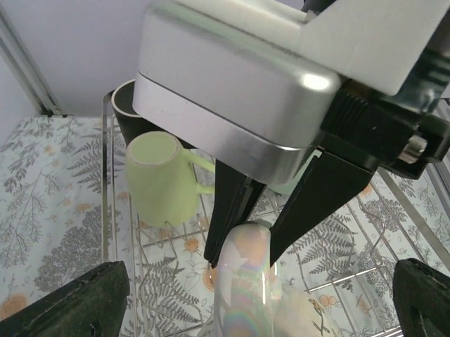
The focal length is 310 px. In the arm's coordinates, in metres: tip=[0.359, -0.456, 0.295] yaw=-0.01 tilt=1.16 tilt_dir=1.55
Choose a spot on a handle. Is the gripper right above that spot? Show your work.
Handle: at (248, 274)
Where the gripper would land: (258, 277)
Gap right in the image ~ -0.004 m
Gap up in the image ~ 0.006 m
Image right, in the arm's axes = (cos(yaw), sin(yaw)) = (cos(-0.01), sin(-0.01)) = (1.000, -0.010)
Image up, in the arm's axes = (-sin(yaw), cos(yaw)) = (0.010, 1.000)
Move = gap right * image right + gap up * image up = -0.004 * (1.000, -0.010) + 0.006 * (0.010, 1.000) = (-0.004, 0.006) m
Goal = tip + move = (0.359, -0.456) + (-0.004, 0.006) = (0.355, -0.450) m
Distance to move = sqrt((-0.004)**2 + 0.006**2) = 0.007 m
Lined up (within 0.02 m)? 0.007 < 0.02, so yes
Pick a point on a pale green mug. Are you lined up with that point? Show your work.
Pale green mug: at (159, 177)
Where the gripper would land: (258, 277)
Gap right in the image ~ -0.109 m
Gap up in the image ~ 0.184 m
Image right, in the arm's axes = (cos(yaw), sin(yaw)) = (cos(-0.01), sin(-0.01)) = (1.000, -0.010)
Image up, in the arm's axes = (-sin(yaw), cos(yaw)) = (0.010, 1.000)
Move = gap right * image right + gap up * image up = -0.109 * (1.000, -0.010) + 0.184 * (0.010, 1.000) = (-0.107, 0.185) m
Goal = tip + move = (0.359, -0.456) + (-0.107, 0.185) = (0.252, -0.271) m
Distance to move = sqrt((-0.107)**2 + 0.185**2) = 0.214 m
Lined up (within 0.02 m)? 0.214 >= 0.02, so no
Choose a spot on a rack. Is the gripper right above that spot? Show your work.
Rack: at (105, 182)
Where the gripper would land: (258, 277)
Gap right in the image ~ -0.216 m
Gap up in the image ~ 0.238 m
Image right, in the arm's axes = (cos(yaw), sin(yaw)) = (cos(-0.01), sin(-0.01)) = (1.000, -0.010)
Image up, in the arm's axes = (-sin(yaw), cos(yaw)) = (0.010, 1.000)
Move = gap right * image right + gap up * image up = -0.216 * (1.000, -0.010) + 0.238 * (0.010, 1.000) = (-0.214, 0.240) m
Goal = tip + move = (0.359, -0.456) + (-0.214, 0.240) = (0.145, -0.216) m
Distance to move = sqrt((-0.214)**2 + 0.240**2) = 0.322 m
Lined up (within 0.02 m)? 0.322 >= 0.02, so no
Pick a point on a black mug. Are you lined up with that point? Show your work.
Black mug: at (124, 110)
Where the gripper would land: (258, 277)
Gap right in the image ~ -0.159 m
Gap up in the image ~ 0.258 m
Image right, in the arm's axes = (cos(yaw), sin(yaw)) = (cos(-0.01), sin(-0.01)) = (1.000, -0.010)
Image up, in the arm's axes = (-sin(yaw), cos(yaw)) = (0.010, 1.000)
Move = gap right * image right + gap up * image up = -0.159 * (1.000, -0.010) + 0.258 * (0.010, 1.000) = (-0.156, 0.260) m
Goal = tip + move = (0.359, -0.456) + (-0.156, 0.260) = (0.203, -0.196) m
Distance to move = sqrt((-0.156)**2 + 0.260**2) = 0.303 m
Lined up (within 0.02 m)? 0.303 >= 0.02, so no
